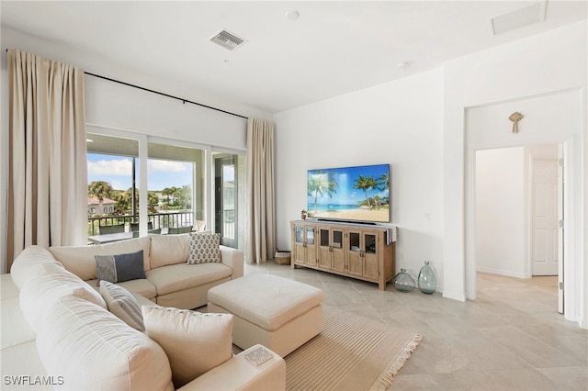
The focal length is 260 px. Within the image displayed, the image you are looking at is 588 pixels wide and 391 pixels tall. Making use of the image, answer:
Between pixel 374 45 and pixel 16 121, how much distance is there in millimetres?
3919

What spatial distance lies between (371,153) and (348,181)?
0.58 metres

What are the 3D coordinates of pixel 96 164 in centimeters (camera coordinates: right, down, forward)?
(-260, -40, 346)

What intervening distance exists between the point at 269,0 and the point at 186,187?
3151 mm

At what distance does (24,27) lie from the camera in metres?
2.68

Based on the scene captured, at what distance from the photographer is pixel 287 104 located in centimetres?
505

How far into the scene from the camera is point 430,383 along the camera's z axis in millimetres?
1867

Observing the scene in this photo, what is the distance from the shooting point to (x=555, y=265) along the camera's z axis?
13.8 feet

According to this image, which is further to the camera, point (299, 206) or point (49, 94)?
point (299, 206)

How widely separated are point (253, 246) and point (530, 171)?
4896 millimetres

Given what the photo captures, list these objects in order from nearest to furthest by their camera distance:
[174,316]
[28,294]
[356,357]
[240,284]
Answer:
[174,316] < [28,294] < [356,357] < [240,284]

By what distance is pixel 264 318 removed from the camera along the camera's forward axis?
6.66ft

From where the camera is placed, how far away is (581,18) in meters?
2.57

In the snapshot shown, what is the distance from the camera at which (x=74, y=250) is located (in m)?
2.68

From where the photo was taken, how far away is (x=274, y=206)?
5.60 meters

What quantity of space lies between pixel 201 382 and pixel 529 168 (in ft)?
17.6

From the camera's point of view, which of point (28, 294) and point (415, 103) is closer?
point (28, 294)

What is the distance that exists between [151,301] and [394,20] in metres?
3.55

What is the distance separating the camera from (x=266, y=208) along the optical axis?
5410 millimetres

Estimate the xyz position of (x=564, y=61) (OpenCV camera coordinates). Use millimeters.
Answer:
(2781, -1383, 2701)

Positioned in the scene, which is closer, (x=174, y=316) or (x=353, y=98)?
(x=174, y=316)

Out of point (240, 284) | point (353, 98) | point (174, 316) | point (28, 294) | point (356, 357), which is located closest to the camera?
point (174, 316)

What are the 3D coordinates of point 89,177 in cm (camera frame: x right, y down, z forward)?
(-264, -23, 340)
